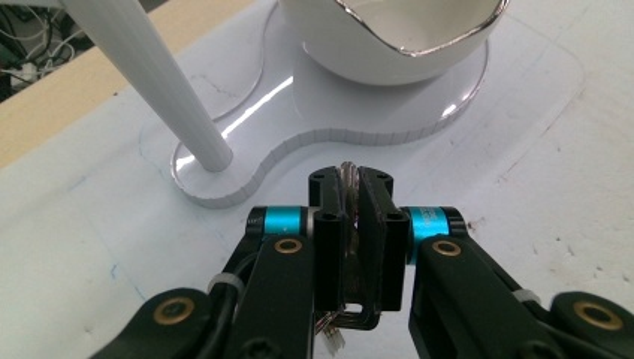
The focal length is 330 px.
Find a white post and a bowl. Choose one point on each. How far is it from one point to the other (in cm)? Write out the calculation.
White post: pixel (112, 20), depth ≈ 10.3 cm
Bowl: pixel (358, 44), depth ≈ 16.4 cm
Gap in the image plane ≈ 8.8 cm
Depth gap = 16.4 - 10.3 = 6.1 cm
Distance = √(gap in the image plane² + depth gap²) = √(8.8² + 6.1²) = 10.7 cm
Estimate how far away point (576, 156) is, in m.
0.215
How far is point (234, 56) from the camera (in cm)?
25.5
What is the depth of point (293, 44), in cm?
24.1
